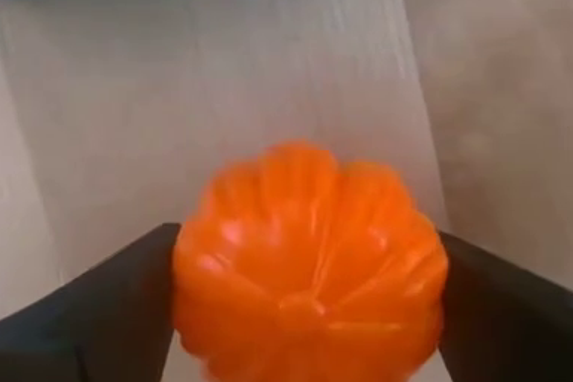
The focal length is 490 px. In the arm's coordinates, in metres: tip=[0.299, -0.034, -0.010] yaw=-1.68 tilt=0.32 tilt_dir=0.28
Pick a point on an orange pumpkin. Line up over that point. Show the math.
Orange pumpkin: at (308, 302)
Where the gripper would land: (301, 261)
Gap right in the image ≈ 0.002 m
Gap up in the image ≈ 0.000 m
Image right, in the arm's axes = (cos(yaw), sin(yaw)) = (cos(-1.68), sin(-1.68)) = (-0.109, -0.994)
Image up, in the arm's axes = (-sin(yaw), cos(yaw)) = (0.994, -0.109)
Move = gap right × image right + gap up × image up = 0.002 × (-0.109, -0.994) + 0.000 × (0.994, -0.109) = (0.000, -0.002) m
New position = tip + move = (0.299, -0.034) + (0.000, -0.002) = (0.299, -0.036) m
Distance to move = √(0.000² + (-0.002)²) = 0.002 m
Lined up already (within 0.02 m)? 0.002 < 0.02, so yes
